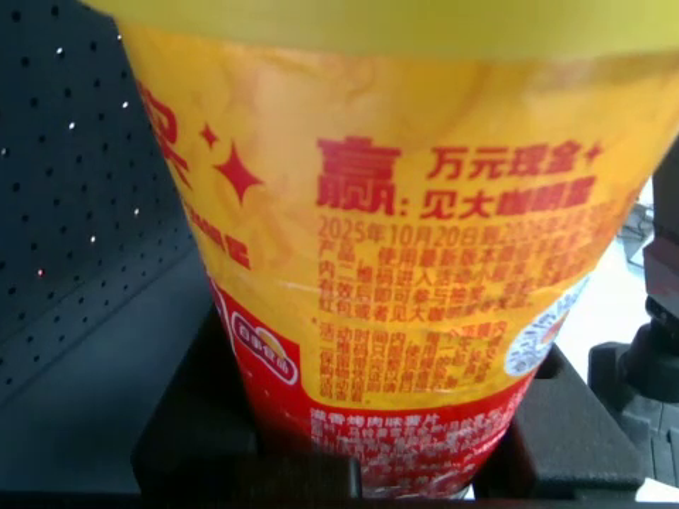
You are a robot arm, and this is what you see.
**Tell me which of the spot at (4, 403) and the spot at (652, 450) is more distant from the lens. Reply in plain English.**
It's the spot at (652, 450).

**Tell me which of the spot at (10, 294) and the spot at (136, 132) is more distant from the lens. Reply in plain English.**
It's the spot at (136, 132).

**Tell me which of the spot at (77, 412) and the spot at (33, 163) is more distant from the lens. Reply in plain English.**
It's the spot at (77, 412).

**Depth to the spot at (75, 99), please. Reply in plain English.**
About 30.3 cm from the camera.

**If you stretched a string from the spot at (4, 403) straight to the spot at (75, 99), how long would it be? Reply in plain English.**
I get 23.1 cm.

